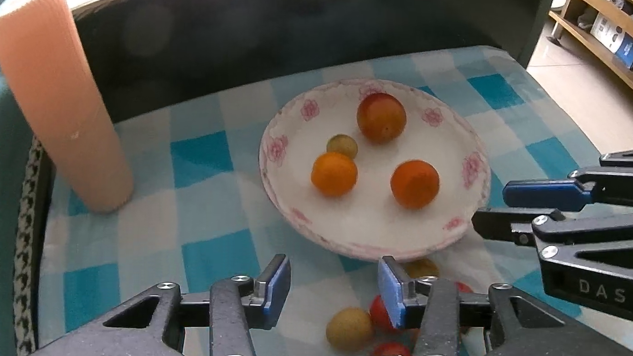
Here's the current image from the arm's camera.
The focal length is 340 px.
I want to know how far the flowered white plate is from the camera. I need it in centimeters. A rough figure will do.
25 cm
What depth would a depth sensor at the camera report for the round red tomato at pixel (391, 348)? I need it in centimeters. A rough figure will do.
18 cm
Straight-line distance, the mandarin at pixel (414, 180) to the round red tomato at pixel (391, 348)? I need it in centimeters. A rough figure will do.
12 cm
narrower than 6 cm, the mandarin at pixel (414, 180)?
yes
